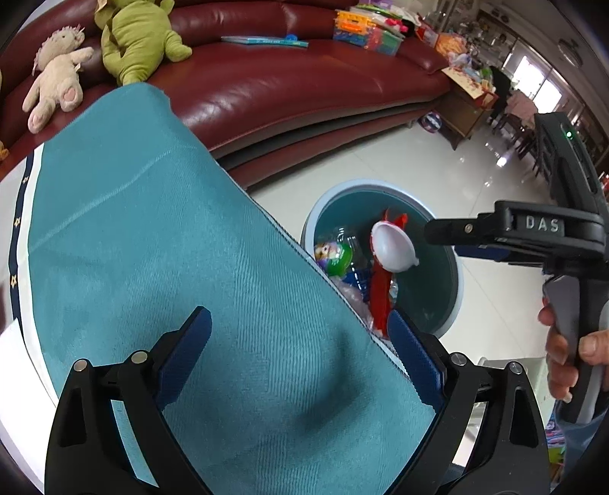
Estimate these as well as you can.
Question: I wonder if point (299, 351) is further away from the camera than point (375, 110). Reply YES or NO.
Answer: NO.

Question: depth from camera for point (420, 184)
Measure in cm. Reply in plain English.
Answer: The distance from the camera to point (420, 184) is 102.4 cm.

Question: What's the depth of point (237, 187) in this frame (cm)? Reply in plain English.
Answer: The estimated depth of point (237, 187) from the camera is 21.1 cm.

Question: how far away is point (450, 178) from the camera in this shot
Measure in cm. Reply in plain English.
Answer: From the viewpoint of this photo, point (450, 178) is 114.5 cm away.

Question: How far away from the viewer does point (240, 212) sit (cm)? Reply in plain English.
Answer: Point (240, 212) is at a depth of 17.5 cm.

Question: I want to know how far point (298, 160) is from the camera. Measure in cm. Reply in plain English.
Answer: From the lens, point (298, 160) is about 71.5 cm away.

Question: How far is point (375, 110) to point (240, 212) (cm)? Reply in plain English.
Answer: The distance of point (375, 110) from point (240, 212) is about 79.7 cm.

